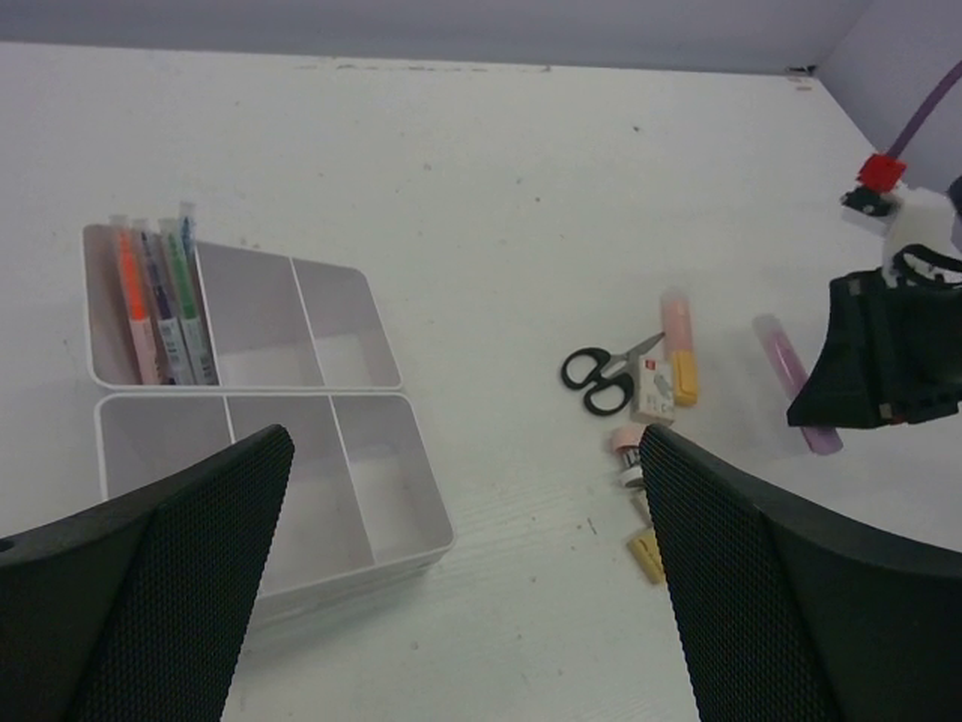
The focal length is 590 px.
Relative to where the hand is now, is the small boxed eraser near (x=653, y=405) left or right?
Right
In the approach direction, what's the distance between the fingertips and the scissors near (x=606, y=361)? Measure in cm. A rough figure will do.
About 24 cm
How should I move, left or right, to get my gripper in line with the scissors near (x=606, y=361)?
Right
